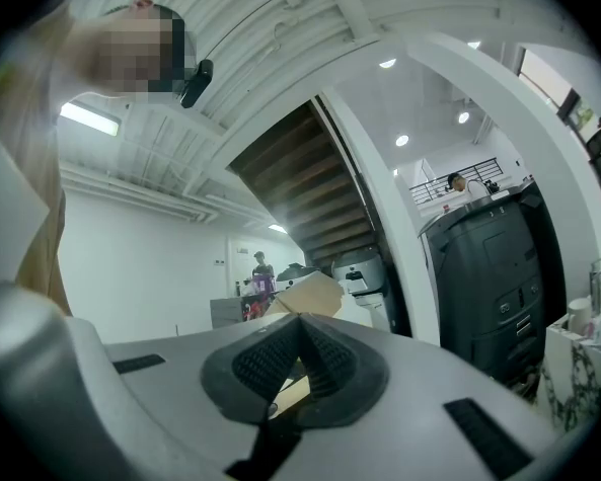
The range from the camera to pixel <268, 250> is 395 cm.
The Euclidean distance from pixel <244, 168> to pixel <312, 122> measures 104 cm.
Taking depth into account, pixel <268, 250> and pixel <285, 209> are 192 cm apart.
The distance of pixel <329, 148> from pixel <219, 271> is about 282 cm.
